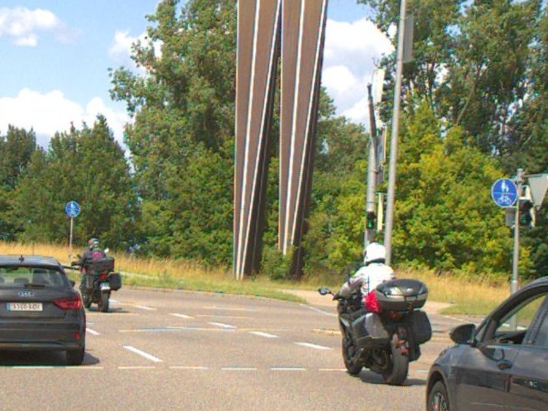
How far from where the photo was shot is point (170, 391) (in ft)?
50.2

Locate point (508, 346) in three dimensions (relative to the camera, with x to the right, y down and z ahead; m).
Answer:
(1.57, 0.91, 9.48)

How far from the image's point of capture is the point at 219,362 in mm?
19644

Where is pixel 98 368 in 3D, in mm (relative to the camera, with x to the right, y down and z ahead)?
(-2310, 2050, 18078)

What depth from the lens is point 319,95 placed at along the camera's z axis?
190 feet

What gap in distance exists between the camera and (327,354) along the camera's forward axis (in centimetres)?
2180

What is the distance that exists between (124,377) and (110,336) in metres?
7.88

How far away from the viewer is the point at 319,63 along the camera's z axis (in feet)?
190

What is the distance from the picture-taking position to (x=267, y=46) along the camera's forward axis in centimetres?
5839

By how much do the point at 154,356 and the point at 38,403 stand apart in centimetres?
611

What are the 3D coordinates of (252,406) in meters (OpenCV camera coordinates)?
(-0.22, 1.93, 13.92)

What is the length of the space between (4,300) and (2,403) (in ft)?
12.2

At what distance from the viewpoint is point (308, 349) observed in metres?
22.7

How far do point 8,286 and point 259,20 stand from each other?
41.8 meters

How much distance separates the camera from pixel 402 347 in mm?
16831

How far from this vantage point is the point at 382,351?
17.1 meters

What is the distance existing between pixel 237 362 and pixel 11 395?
17.6ft
